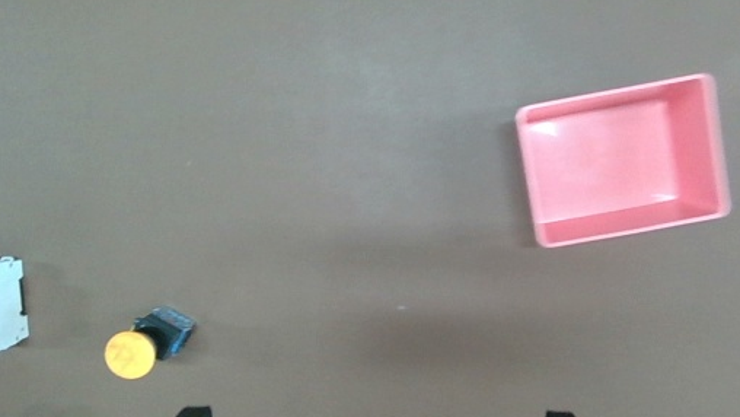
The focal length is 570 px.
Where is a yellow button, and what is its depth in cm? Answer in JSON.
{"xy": [131, 349], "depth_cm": 44.3}
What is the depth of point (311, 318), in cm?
51.6
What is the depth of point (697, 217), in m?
0.435
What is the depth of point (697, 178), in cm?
46.1
